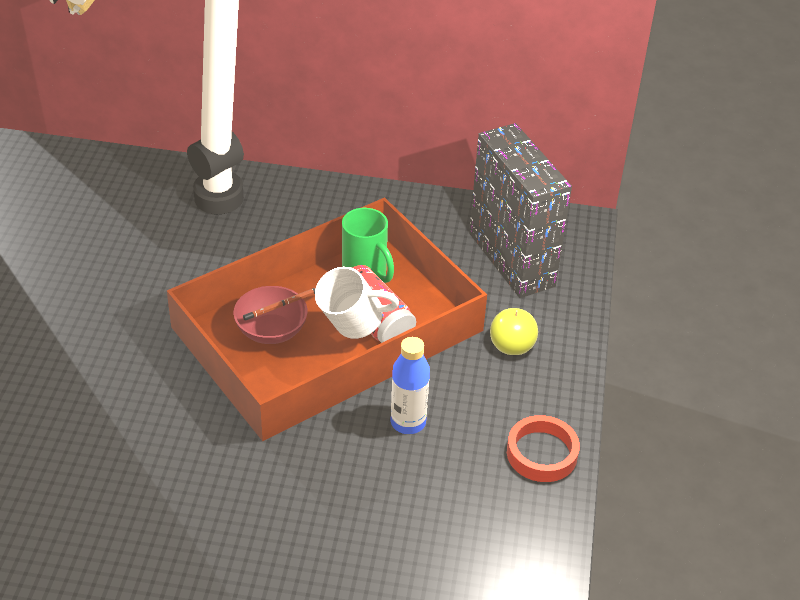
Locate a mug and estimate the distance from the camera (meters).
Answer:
[367, 242], 1.915 meters

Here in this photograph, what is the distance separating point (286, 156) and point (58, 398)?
77.8cm

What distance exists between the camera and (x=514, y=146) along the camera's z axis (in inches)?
75.62

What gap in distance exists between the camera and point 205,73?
1.910 m

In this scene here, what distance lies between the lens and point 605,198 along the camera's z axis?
2.361m

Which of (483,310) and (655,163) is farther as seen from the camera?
(655,163)

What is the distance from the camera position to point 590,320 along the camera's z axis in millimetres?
1951

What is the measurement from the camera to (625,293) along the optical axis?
9.522 feet

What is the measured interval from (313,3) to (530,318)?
0.695m

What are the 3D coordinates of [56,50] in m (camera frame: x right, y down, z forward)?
(-0.618, -0.449, 2.336)

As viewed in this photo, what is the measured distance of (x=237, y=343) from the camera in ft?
6.197

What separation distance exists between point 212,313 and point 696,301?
4.406 feet

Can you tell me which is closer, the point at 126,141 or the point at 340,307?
the point at 340,307

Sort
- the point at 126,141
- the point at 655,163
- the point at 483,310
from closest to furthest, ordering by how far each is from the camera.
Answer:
the point at 483,310 < the point at 126,141 < the point at 655,163

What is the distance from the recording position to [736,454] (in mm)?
2582

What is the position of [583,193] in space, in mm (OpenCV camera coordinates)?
(334, -194, 2362)

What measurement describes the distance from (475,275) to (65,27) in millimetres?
883

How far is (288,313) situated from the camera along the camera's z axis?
192.3 centimetres
